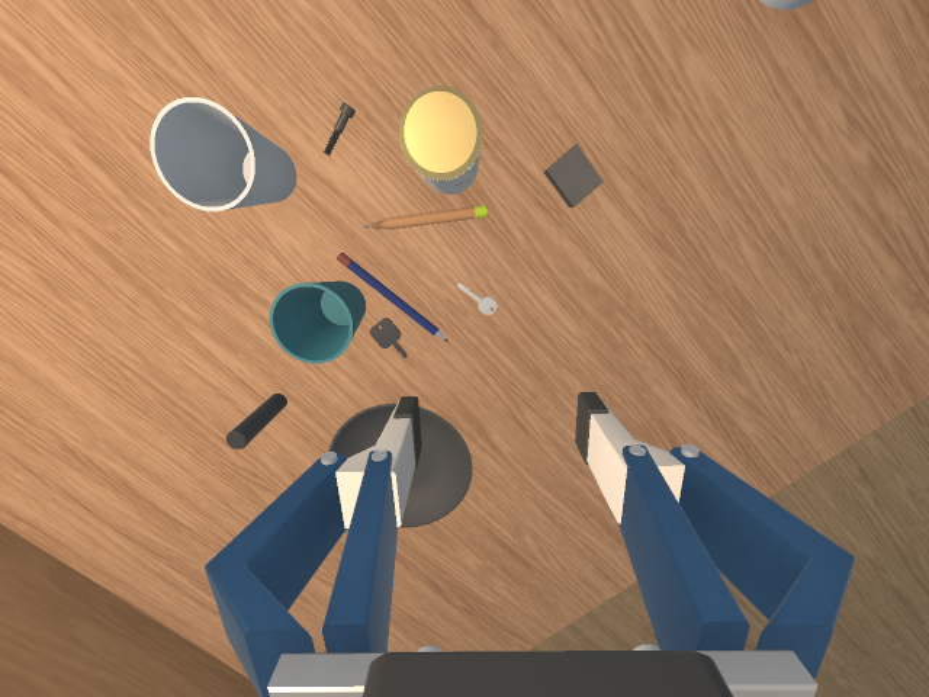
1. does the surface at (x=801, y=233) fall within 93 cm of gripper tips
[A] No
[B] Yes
B
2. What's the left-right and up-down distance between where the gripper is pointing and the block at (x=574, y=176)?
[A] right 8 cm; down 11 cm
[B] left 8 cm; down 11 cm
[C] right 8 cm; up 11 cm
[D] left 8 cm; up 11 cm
C
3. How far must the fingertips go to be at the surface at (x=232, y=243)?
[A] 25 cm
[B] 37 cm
B
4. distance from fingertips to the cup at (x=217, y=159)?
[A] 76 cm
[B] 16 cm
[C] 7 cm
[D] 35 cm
D
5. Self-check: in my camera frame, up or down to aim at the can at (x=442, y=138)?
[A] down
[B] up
B
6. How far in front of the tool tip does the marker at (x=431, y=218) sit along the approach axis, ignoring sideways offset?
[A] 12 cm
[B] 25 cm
B
